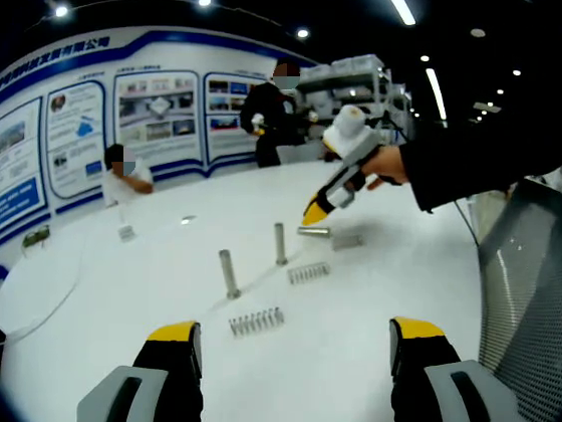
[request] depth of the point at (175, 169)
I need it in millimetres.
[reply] approx. 2007 mm
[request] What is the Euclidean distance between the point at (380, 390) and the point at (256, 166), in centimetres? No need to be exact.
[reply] approx. 278 cm
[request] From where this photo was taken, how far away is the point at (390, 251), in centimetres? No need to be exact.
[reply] approx. 29 cm
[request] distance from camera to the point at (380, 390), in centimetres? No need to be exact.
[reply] approx. 10 cm
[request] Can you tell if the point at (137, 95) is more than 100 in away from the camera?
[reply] no
